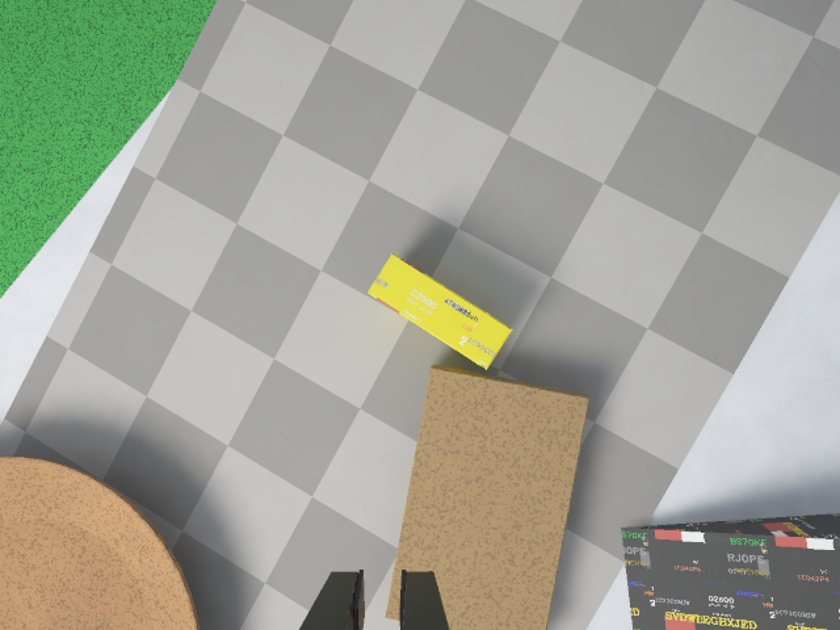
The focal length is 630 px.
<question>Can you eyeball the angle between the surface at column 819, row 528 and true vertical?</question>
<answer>Around 0°</answer>
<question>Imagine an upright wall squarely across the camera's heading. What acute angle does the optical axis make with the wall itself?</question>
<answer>Around 7°</answer>
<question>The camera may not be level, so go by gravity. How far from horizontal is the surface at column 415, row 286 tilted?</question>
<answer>Around 0°</answer>
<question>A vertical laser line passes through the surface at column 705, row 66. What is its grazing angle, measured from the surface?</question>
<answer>Around 90°</answer>
